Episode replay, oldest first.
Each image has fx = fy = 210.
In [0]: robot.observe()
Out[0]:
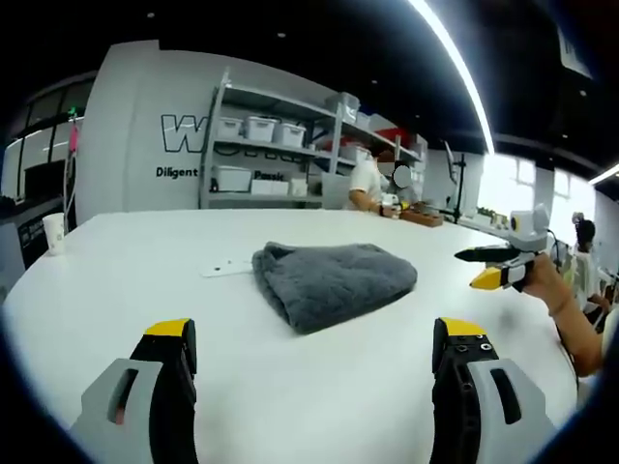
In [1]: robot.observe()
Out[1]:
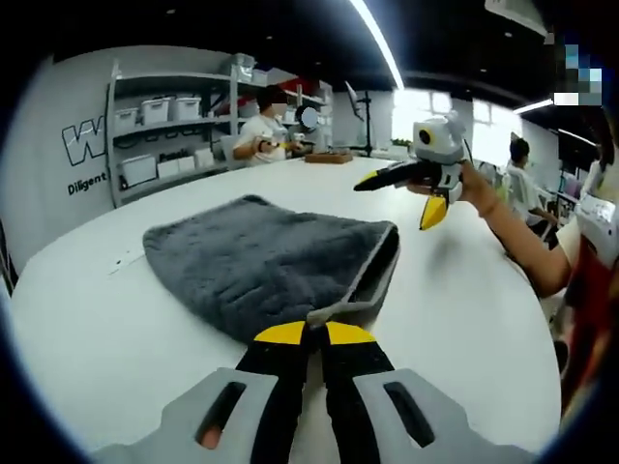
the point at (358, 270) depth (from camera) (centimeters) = 20
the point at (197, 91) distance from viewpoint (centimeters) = 204
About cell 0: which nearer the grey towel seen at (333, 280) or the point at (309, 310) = point at (309, 310)
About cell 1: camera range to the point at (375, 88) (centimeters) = 452
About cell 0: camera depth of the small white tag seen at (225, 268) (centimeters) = 33
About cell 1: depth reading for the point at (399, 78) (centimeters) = 344
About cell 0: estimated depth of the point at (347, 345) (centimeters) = 19
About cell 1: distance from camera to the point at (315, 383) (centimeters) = 11
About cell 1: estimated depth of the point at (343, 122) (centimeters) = 511
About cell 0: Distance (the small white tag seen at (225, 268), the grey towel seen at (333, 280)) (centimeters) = 19
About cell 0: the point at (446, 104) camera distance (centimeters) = 272
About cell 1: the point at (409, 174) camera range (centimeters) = 31
